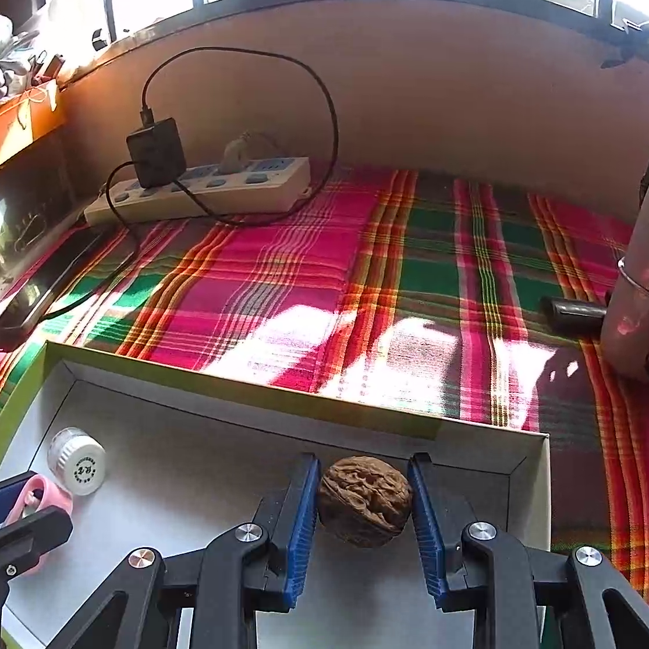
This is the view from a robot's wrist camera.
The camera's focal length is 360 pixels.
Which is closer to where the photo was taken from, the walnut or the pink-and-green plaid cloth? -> the walnut
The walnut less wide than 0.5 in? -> no
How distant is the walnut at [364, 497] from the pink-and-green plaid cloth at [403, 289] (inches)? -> 5 in
